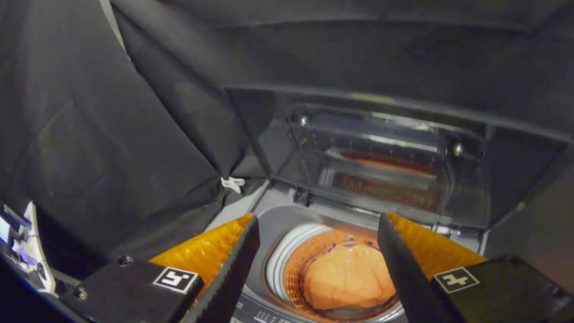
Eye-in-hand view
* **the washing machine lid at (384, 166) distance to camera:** 8.5 in
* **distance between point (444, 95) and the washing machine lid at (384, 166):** 14.8 in
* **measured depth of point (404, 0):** 11.7 in
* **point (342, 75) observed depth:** 20.6 in
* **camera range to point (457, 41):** 12.5 in
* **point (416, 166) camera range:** 7.7 in
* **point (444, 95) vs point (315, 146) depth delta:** 7.7 in
